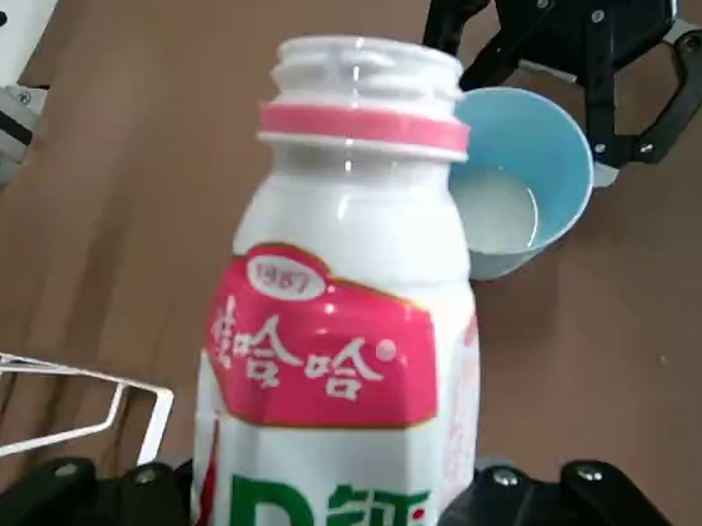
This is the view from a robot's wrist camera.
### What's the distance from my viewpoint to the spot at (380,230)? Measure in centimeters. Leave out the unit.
7.9

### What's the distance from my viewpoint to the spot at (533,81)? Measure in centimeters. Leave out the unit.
29.9

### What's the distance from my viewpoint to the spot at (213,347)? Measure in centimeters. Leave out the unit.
8.6

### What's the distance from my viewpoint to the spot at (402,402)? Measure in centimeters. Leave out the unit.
7.7

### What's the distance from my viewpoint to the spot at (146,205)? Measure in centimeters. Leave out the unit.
32.0

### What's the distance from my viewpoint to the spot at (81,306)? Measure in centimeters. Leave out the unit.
30.6

